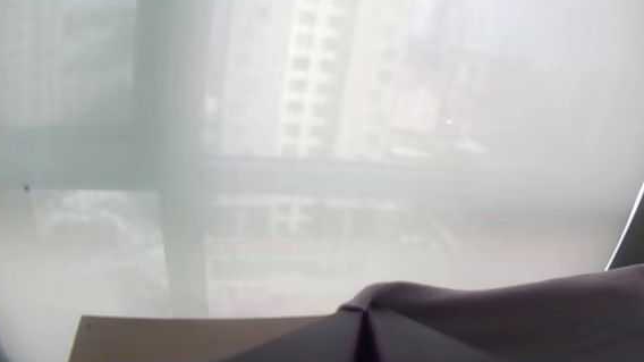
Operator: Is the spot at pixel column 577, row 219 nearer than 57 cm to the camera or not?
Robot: no
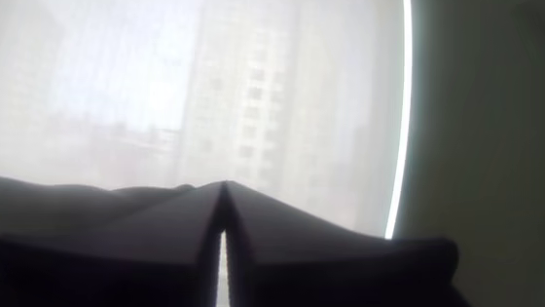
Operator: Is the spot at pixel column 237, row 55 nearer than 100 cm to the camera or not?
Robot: yes
